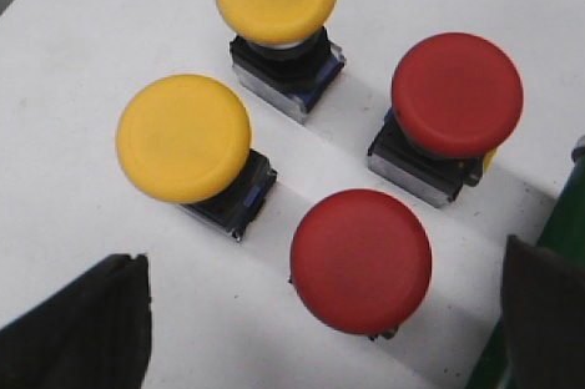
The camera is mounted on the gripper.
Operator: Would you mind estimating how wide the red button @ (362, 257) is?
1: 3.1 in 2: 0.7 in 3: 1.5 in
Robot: 3: 1.5 in
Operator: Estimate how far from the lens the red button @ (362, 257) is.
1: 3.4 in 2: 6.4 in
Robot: 2: 6.4 in
